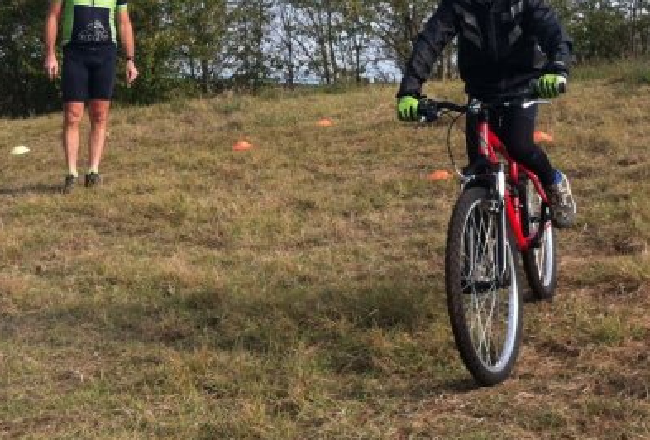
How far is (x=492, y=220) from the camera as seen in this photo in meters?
4.16

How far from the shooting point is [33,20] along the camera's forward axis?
21553 mm

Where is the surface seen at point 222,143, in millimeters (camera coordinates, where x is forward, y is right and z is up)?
(10670, -1094, 817)

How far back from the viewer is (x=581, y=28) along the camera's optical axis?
19212 millimetres

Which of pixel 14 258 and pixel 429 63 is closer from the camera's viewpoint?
pixel 429 63

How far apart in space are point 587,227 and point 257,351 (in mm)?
2726

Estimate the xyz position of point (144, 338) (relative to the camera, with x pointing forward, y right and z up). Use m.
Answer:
(4.94, -0.90, -0.59)

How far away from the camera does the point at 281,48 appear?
21579mm

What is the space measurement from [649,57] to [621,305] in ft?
35.1

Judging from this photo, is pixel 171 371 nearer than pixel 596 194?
Yes

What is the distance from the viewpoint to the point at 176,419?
12.8 feet

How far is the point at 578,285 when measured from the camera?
5.15m

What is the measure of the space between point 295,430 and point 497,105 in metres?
1.77

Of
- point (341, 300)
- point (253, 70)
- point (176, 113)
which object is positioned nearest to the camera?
point (341, 300)

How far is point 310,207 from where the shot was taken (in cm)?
767

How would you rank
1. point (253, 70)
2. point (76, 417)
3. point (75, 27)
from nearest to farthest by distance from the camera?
point (76, 417) → point (75, 27) → point (253, 70)

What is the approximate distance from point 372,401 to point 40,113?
66.5ft

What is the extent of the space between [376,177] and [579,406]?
4812 mm

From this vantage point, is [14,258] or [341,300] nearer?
[341,300]

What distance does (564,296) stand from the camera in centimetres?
497

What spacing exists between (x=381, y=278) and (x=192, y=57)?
16237 millimetres

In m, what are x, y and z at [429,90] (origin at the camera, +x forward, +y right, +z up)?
(12.17, 1.27, 1.58)

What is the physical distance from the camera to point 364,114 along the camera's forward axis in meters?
11.4
